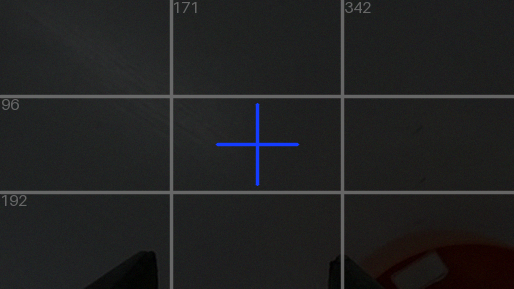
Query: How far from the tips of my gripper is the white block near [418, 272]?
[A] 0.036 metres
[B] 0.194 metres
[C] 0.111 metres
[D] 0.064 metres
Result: B
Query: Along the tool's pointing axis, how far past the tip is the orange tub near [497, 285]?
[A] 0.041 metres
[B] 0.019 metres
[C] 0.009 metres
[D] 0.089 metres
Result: D
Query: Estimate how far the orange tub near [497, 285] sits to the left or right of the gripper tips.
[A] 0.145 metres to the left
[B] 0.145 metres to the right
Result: B
